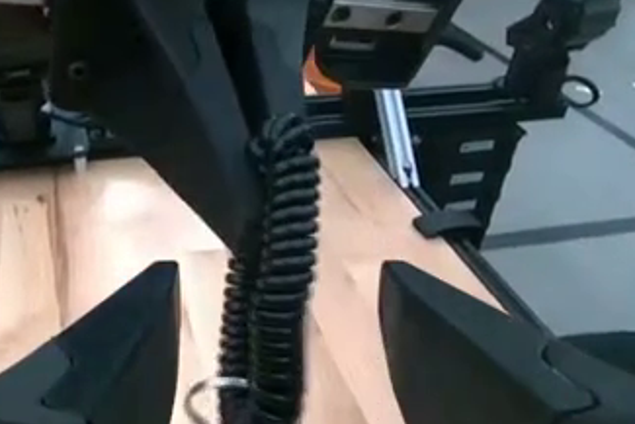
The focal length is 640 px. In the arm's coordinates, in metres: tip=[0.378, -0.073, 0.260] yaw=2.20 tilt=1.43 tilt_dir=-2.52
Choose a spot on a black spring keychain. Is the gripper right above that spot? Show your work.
Black spring keychain: pixel (270, 296)
Going straight down, the gripper lands at: (281, 331)
Gap right in the image: about -0.003 m
Gap up in the image: about 0.005 m
Image right, in the arm's axes = (cos(yaw), sin(yaw)) = (cos(2.20), sin(2.20)) = (-0.589, 0.808)
Image up, in the arm's axes = (-sin(yaw), cos(yaw)) = (-0.808, -0.589)
Move = gap right * image right + gap up * image up = -0.003 * (-0.589, 0.808) + 0.005 * (-0.808, -0.589) = (-0.002, -0.005) m
Target = tip + move = (0.378, -0.073) + (-0.002, -0.005) = (0.376, -0.078) m
Distance to move = sqrt((-0.002)^2 + (-0.005)^2) = 0.005 m
Lined up (within 0.02 m)? 0.005 < 0.02, so yes
